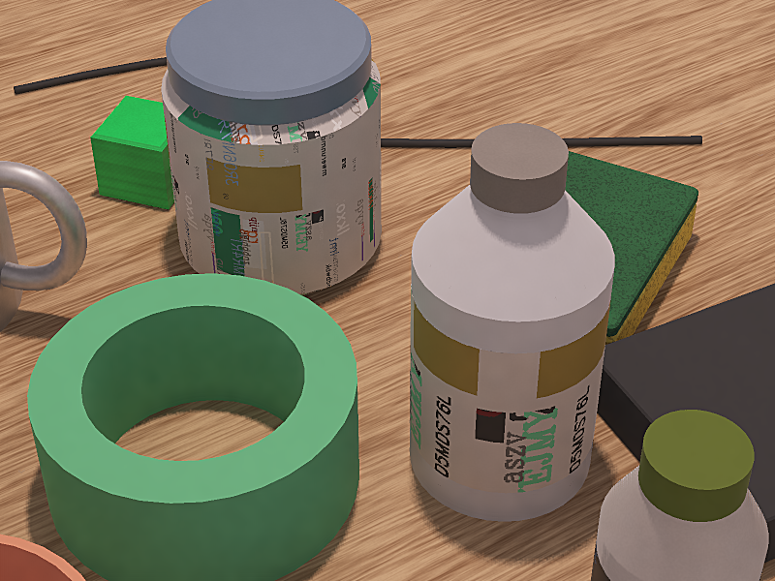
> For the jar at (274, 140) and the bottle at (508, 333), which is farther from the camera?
The jar.
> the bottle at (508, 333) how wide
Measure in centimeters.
Roughly 6.4 cm.
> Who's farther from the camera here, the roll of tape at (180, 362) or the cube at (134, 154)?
The cube.
